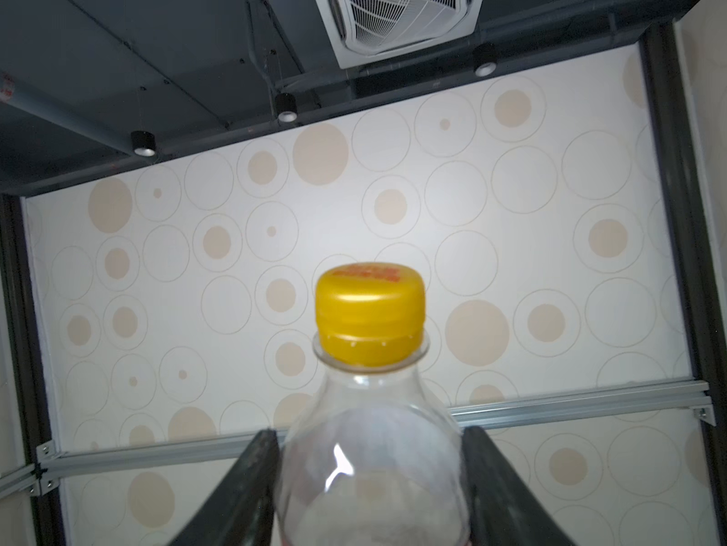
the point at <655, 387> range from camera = 17.7in
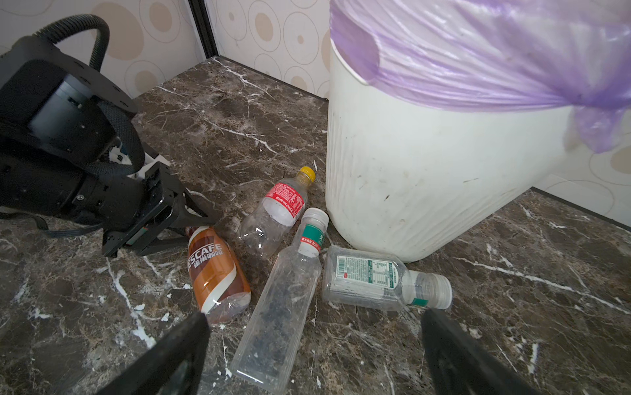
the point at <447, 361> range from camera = 3.0in
